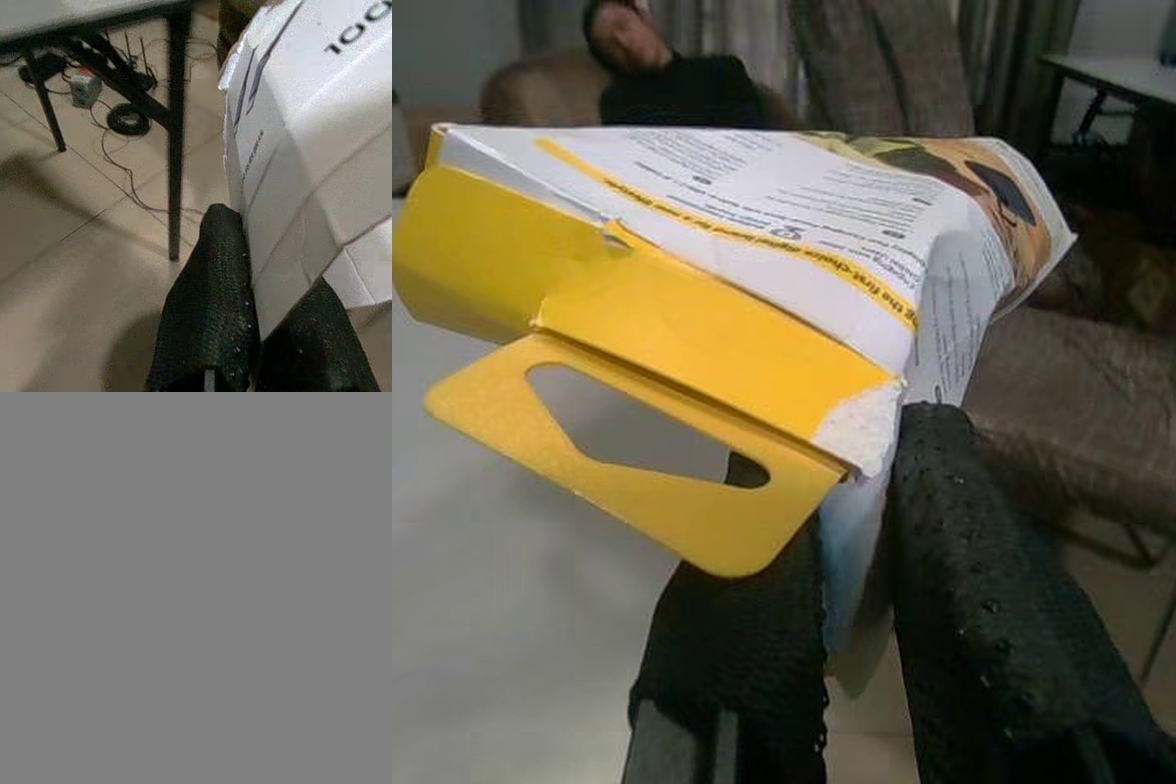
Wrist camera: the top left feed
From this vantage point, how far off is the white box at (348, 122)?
2.3 in
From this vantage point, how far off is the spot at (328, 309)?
2.5 in
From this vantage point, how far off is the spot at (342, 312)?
2.5 in
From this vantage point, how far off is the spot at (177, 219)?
29.9 in
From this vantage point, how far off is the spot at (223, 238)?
2.8 in
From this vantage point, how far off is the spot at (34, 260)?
35.3 in
